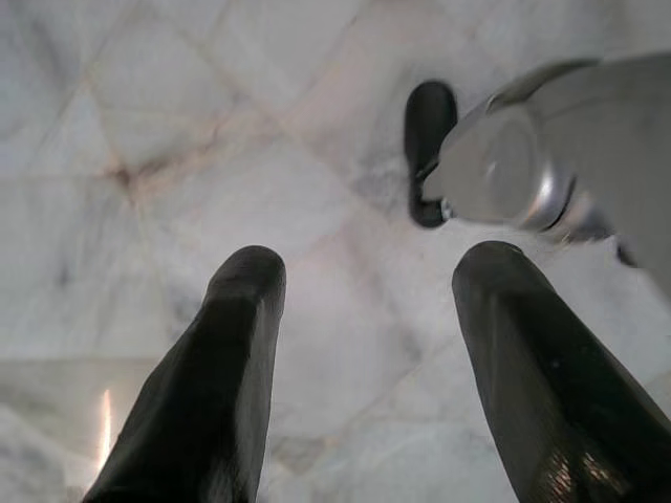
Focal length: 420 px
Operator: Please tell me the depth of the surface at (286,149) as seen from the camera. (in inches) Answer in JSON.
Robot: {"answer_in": 23.2}
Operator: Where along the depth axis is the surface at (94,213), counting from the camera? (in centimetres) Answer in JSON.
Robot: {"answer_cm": 63.9}
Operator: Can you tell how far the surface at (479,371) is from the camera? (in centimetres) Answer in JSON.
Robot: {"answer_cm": 9.0}
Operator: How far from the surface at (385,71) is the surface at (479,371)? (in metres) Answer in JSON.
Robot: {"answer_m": 0.536}
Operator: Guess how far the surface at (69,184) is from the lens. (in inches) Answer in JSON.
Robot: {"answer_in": 24.8}
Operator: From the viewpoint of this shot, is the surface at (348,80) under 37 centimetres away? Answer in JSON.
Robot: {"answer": false}
